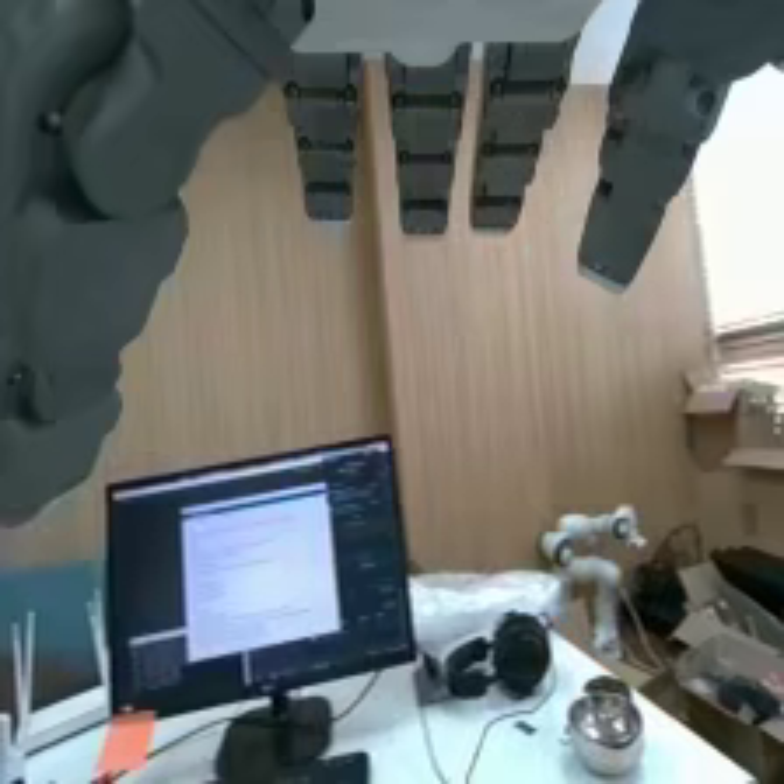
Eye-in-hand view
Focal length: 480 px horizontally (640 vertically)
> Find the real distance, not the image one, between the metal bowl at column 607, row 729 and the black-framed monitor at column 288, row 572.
56.5cm.
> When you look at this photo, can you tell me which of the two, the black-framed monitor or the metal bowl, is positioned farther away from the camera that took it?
The black-framed monitor.
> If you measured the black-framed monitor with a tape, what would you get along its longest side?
53.2cm.
